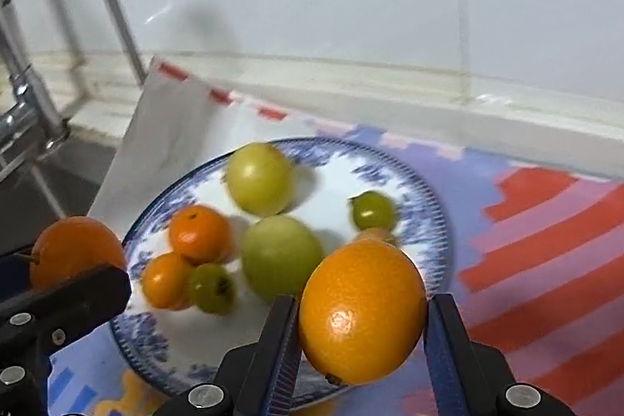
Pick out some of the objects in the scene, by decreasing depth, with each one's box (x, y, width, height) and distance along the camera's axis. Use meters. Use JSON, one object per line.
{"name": "green fruit", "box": [224, 143, 69, 74], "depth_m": 0.299}
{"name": "green fruit", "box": [349, 191, 48, 40], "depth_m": 0.284}
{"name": "green fruit", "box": [188, 263, 48, 52], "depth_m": 0.251}
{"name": "green fruit", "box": [240, 215, 85, 87], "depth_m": 0.247}
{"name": "blue and white plate", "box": [110, 138, 342, 269], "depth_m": 0.238}

